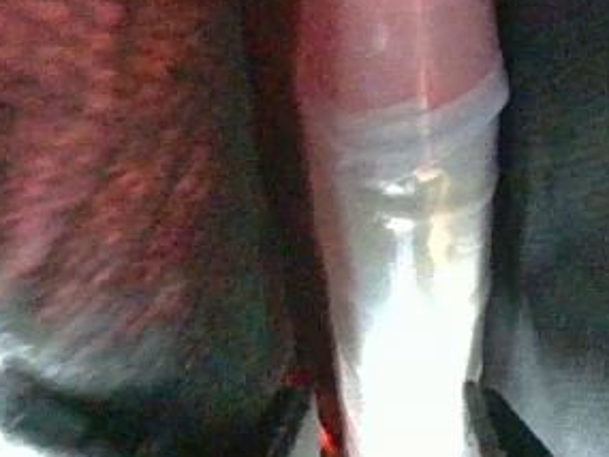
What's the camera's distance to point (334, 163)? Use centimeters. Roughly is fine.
11 cm.
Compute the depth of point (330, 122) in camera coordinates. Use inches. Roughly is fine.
4 in.
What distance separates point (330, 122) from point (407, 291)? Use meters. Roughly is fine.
0.03 m.
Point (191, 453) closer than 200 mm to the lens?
Yes.
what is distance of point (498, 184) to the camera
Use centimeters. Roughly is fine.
12 cm.
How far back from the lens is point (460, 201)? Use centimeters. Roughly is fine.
12 cm.
